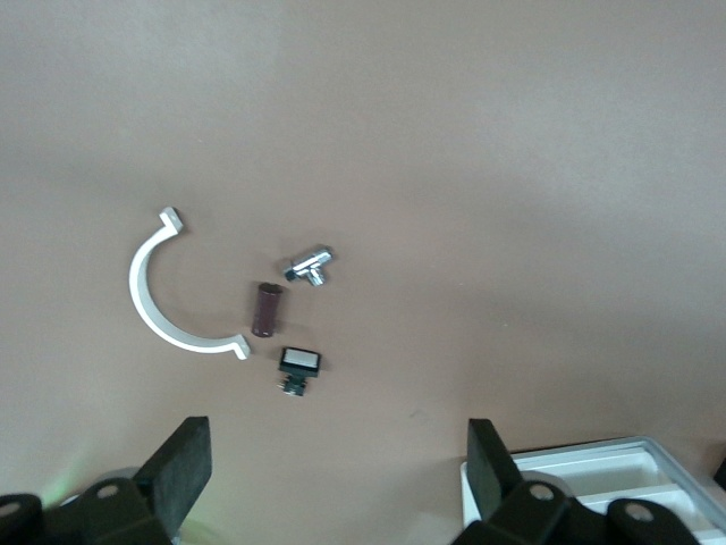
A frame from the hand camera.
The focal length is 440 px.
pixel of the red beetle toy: Not in this picture
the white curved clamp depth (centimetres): 52.0
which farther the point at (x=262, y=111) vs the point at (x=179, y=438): point at (x=262, y=111)
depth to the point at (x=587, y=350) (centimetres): 58.8
